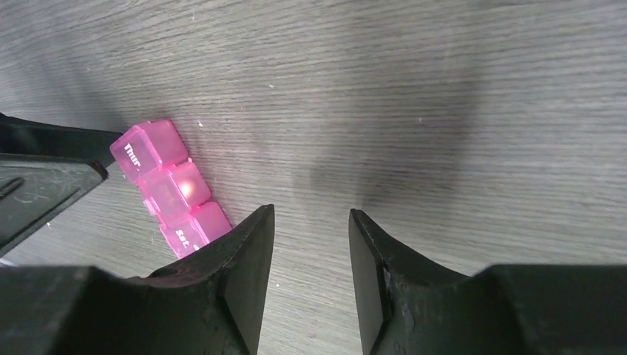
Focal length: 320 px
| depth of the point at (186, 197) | 185mm |
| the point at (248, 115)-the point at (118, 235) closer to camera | the point at (248, 115) |
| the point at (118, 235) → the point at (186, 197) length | 149mm |
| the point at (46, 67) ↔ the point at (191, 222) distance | 172mm |
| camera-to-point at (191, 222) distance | 188mm |
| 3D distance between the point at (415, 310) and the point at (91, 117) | 265mm |
